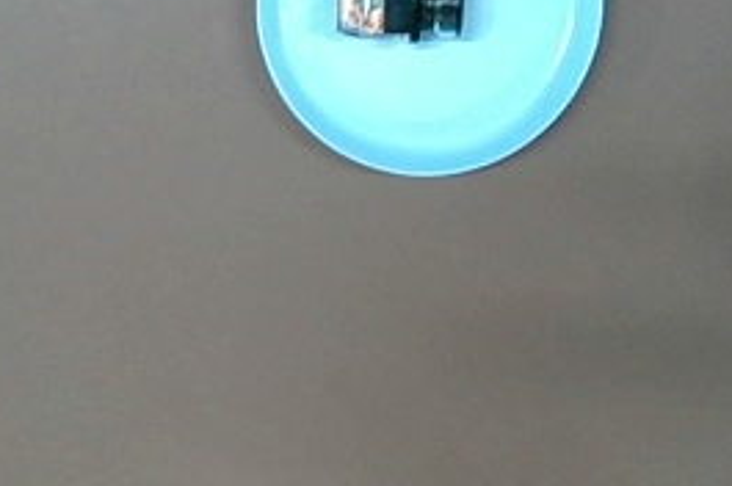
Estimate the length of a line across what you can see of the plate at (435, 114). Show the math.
Real span ≈ 18.6 cm
Opposite edges: (258, 1), (603, 1)
Span in the image = 603 - 258 = 345 px
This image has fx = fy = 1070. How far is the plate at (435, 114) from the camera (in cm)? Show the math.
Distance = focal length · real span / span in the image = 1070 · 18.6 / 345 = 57.7 cm
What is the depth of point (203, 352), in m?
0.644
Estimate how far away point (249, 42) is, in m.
0.611
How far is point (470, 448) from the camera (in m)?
0.636
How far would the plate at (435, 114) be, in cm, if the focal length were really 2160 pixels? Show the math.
Distance = focal length · real span / span in the image = 2160 · 18.6 / 345 = 116.5 cm
